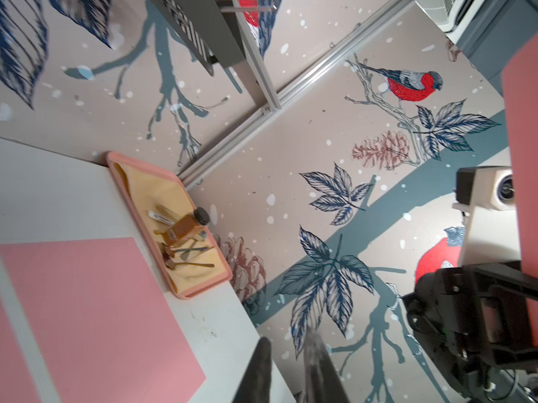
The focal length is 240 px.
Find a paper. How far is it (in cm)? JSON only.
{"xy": [122, 364], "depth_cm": 33.9}
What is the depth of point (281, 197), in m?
0.79
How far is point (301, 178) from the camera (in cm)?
77.8
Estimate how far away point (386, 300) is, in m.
0.71
